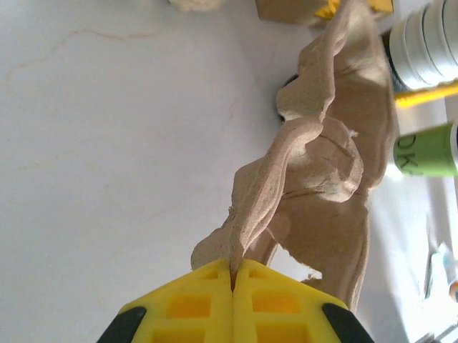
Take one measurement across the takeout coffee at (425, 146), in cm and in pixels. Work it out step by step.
Actual size ≈ 7.0 cm
Edges: (425, 129), (425, 176)
Size in the image = 176 − 129 = 47 px
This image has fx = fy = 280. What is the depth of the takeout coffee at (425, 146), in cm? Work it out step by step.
Distance = focal length × actual size / size in the image = 280 × 7.0 / 47 = 41.7 cm
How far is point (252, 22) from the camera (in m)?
0.331
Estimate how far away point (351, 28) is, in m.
0.158
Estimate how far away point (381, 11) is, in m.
0.384
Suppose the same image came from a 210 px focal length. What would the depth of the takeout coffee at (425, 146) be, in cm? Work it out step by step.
Distance = focal length × actual size / size in the image = 210 × 7.0 / 47 = 31.3 cm
